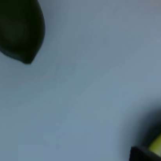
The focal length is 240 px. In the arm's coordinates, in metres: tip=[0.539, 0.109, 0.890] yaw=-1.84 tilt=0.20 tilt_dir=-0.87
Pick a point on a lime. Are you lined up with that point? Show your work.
Lime: pixel (11, 29)
Where the gripper would land: (32, 88)
Error right in the picture ≈ -0.020 m
Error up in the picture ≈ 0.066 m
Picture right, in the arm's axes = (cos(yaw), sin(yaw)) = (cos(-1.84), sin(-1.84)) = (-0.266, -0.964)
Picture up, in the arm's axes = (-sin(yaw), cos(yaw)) = (0.964, -0.266)
Move = error right × picture right + error up × picture up = -0.020 × (-0.266, -0.964) + 0.066 × (0.964, -0.266) = (0.069, 0.002) m
Goal = tip + move = (0.539, 0.109) + (0.069, 0.002) = (0.608, 0.111) m
Length of the move = √(0.069² + 0.002²) = 0.069 m
Lined up (within 0.02 m)? 0.069 ≥ 0.02, so no
